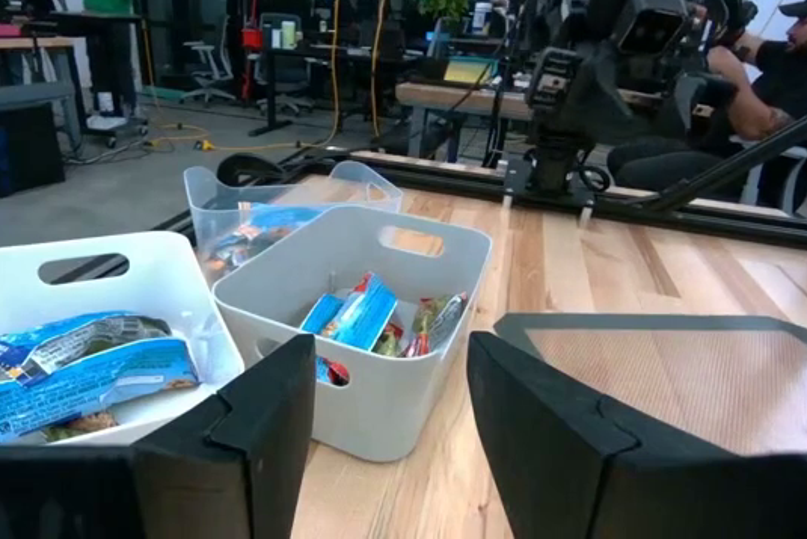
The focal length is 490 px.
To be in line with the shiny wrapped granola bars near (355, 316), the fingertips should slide 0.008 m to the left.
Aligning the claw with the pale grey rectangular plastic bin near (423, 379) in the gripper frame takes 0.026 m to the right and 0.082 m down.
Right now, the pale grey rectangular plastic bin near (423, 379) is 0.147 m from the gripper tips.
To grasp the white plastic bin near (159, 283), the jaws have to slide left.
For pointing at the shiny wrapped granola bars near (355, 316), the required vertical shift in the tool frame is down.
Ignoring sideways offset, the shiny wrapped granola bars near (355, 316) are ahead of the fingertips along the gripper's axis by 0.224 m.
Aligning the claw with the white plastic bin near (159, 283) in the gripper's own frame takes 0.154 m to the left and 0.077 m down.
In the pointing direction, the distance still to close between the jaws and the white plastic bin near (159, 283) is 0.241 m.
